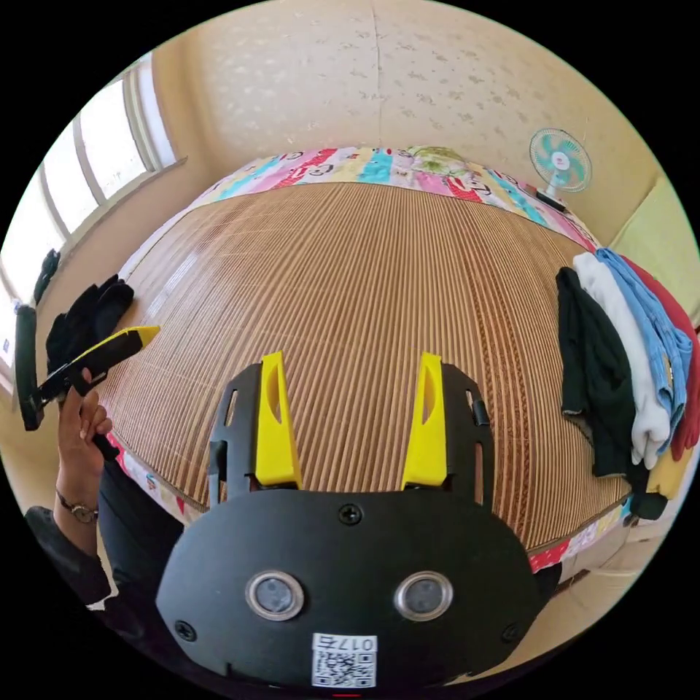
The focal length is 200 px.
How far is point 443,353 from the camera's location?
0.838 ft

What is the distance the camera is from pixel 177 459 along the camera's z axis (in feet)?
0.670

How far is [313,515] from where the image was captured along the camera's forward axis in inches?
1.75

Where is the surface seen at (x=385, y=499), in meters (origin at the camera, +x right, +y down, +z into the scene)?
(0.009, 0.039, 0.048)

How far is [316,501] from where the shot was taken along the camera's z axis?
4.8cm

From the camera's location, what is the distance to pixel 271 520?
1.66 inches

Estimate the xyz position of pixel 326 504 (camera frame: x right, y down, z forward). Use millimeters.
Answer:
(-7, 39, 47)

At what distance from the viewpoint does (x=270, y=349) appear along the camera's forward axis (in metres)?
0.273

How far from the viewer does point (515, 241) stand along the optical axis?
0.388 m

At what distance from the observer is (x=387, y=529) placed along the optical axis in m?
0.041

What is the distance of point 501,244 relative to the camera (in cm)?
38.0

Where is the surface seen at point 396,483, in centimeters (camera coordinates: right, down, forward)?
(4.7, 13.0, 18.7)
